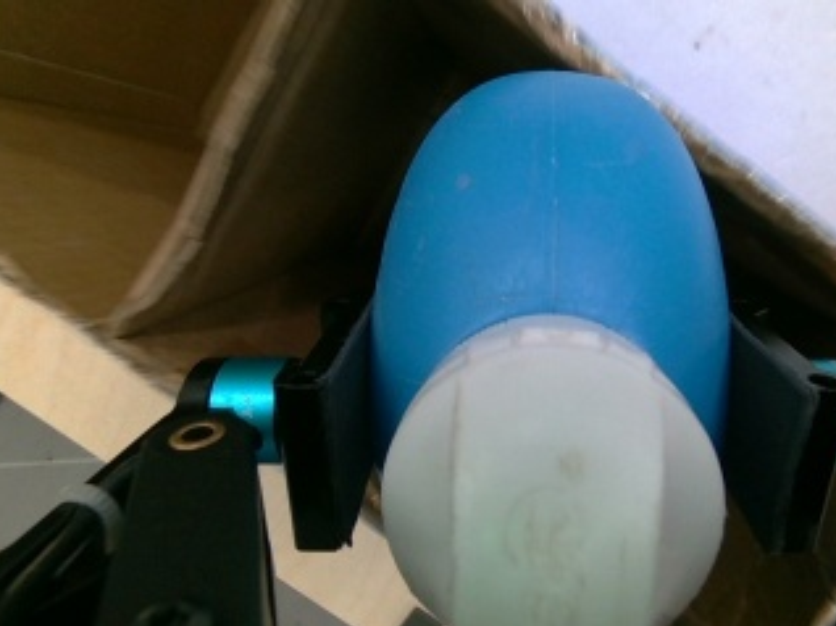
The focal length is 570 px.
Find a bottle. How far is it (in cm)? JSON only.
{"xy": [550, 280], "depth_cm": 7.4}
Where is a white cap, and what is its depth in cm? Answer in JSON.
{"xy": [553, 506], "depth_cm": 5.6}
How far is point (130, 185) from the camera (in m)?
0.178
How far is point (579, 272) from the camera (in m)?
0.075
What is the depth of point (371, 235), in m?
0.255
